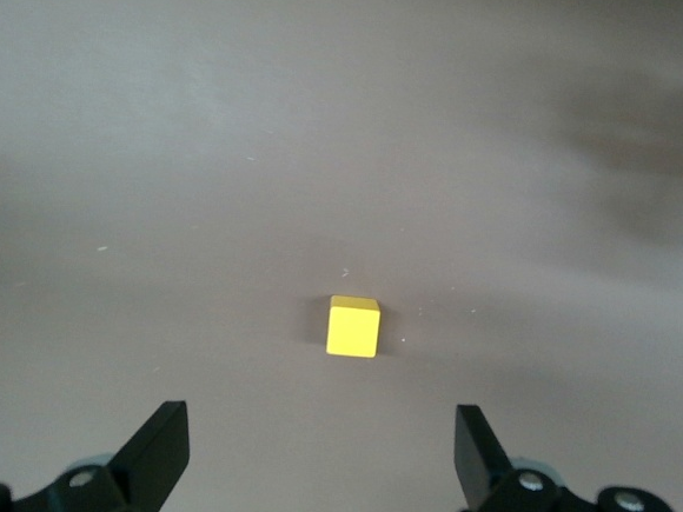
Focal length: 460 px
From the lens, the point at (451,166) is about 468 millimetres away.
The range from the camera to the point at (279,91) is 461 millimetres.
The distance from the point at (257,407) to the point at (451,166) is 343 millimetres.
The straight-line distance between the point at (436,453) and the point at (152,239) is 400 millimetres.
